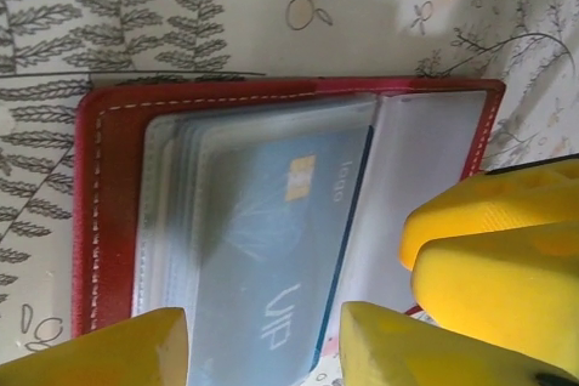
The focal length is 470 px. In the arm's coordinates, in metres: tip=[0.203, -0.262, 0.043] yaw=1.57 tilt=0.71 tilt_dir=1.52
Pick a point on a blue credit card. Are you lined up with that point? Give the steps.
Blue credit card: pixel (264, 265)
Spot straight below the gripper: (211, 280)
Offset right in the picture ~ 0.015 m
Offset up in the picture ~ -0.004 m
Picture right, in the arm's axes = (cos(yaw), sin(yaw)) = (cos(1.57), sin(1.57)) = (0.001, 1.000)
Picture up, in the arm's axes = (-sin(yaw), cos(yaw)) = (-1.000, 0.001)
Move = offset right * picture right + offset up * picture up = 0.015 * (0.001, 1.000) + (-0.004) * (-1.000, 0.001) = (0.004, 0.015) m
New position = tip + move = (0.203, -0.262) + (0.004, 0.015) = (0.207, -0.247) m
Length of the move = sqrt(0.004**2 + 0.015**2) = 0.016 m
Lined up (within 0.02 m)? 0.016 < 0.02, so yes
